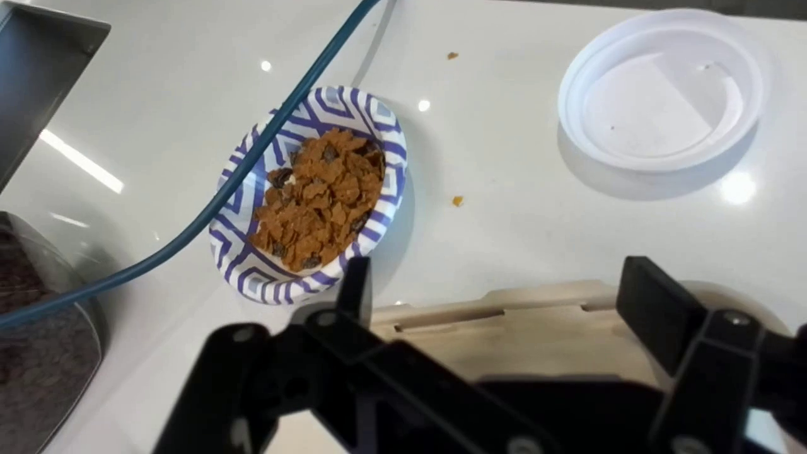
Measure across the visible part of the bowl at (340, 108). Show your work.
Physical size ≈ 14.2 cm
Edge pixels: (246, 297), (387, 108)
Size in the image = √((387 - 246)² + (297 - 108)²) = 236 px
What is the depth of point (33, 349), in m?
0.322
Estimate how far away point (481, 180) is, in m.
0.274
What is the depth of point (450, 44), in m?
0.323
